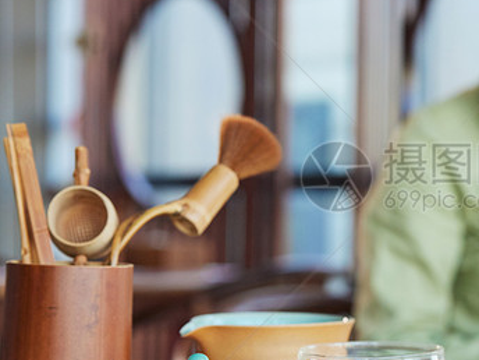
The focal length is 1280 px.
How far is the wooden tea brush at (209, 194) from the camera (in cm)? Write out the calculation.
Edges: (110, 265), (256, 119)
Physical span across the line of sight ≈ 12.1 cm
Span in pixels = √((256 - 110)² + (265 - 119)²) = 206 px
Distance = focal length × physical span / span in pixels = 1280 × 12.1 / 206 = 75.2 cm
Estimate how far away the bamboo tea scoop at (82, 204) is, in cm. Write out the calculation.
Edges: (83, 146), (75, 263)
Physical span across the line of sight ≈ 6.6 cm
Span in pixels = √((83 - 75)² + (263 - 146)²) = 117 px
Distance = focal length × physical span / span in pixels = 1280 × 6.6 / 117 = 72.2 cm
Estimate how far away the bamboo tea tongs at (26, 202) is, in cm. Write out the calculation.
Edges: (16, 123), (39, 264)
Physical span across the line of sight ≈ 8.1 cm
Span in pixels = √((39 - 16)² + (264 - 123)²) = 143 px
Distance = focal length × physical span / span in pixels = 1280 × 8.1 / 143 = 72.5 cm
